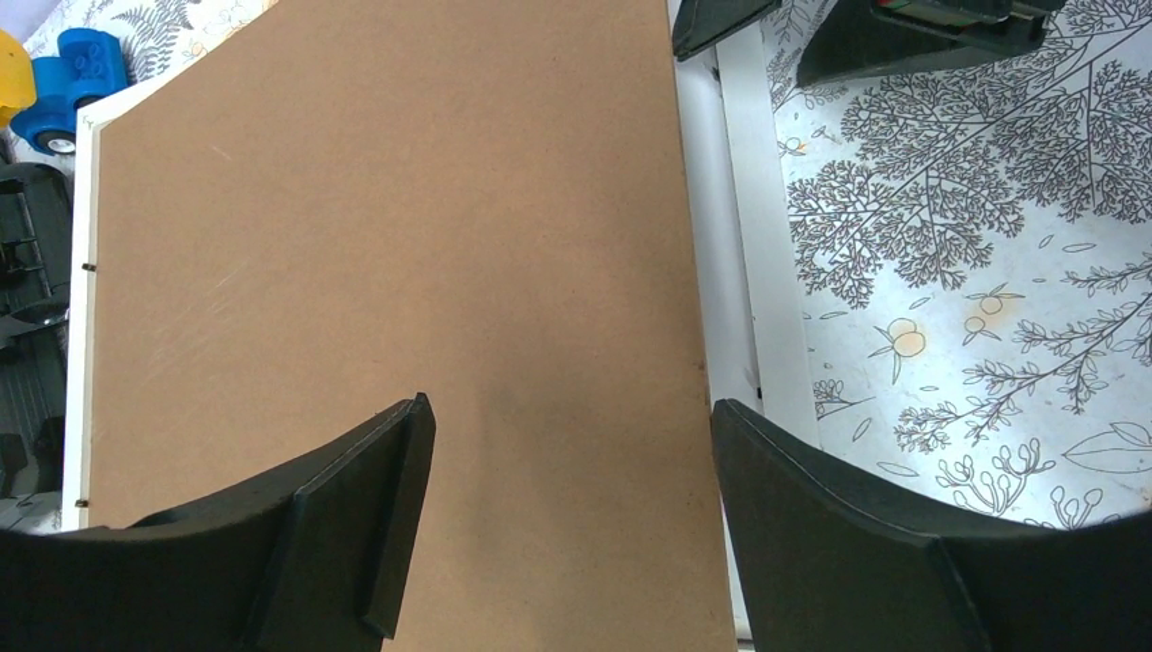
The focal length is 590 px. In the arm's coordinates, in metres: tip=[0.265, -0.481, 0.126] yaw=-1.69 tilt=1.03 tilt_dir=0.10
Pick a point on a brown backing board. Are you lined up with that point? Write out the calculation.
Brown backing board: pixel (397, 230)
Where the gripper would land, going straight down: (647, 405)
Error right in the picture ~ -0.133 m
Error up in the picture ~ 0.088 m
Picture right, in the arm's axes = (cos(yaw), sin(yaw)) = (cos(-1.69), sin(-1.69)) = (-0.119, -0.993)
Picture up, in the arm's axes = (-sin(yaw), cos(yaw)) = (0.993, -0.119)
Move = error right * picture right + error up * picture up = -0.133 * (-0.119, -0.993) + 0.088 * (0.993, -0.119) = (0.103, 0.122) m
New position = tip + move = (0.265, -0.481) + (0.103, 0.122) = (0.368, -0.359) m
Distance to move = sqrt(0.103**2 + 0.122**2) = 0.160 m
Lined up (within 0.02 m)? 0.160 >= 0.02, so no
